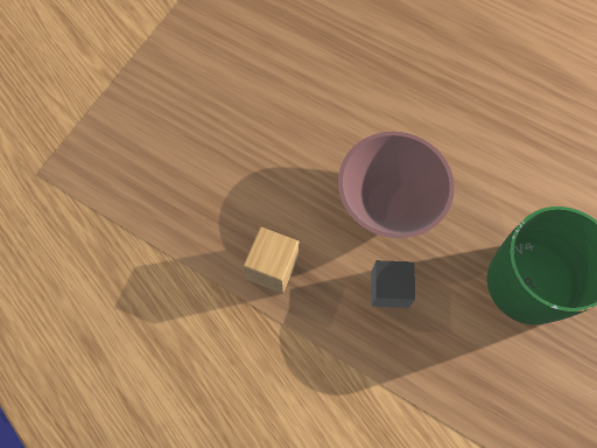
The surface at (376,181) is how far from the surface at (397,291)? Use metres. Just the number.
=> 0.096
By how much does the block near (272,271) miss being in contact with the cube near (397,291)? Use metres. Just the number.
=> 0.056
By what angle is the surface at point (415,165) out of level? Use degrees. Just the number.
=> 56
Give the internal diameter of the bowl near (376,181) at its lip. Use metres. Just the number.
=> 0.078
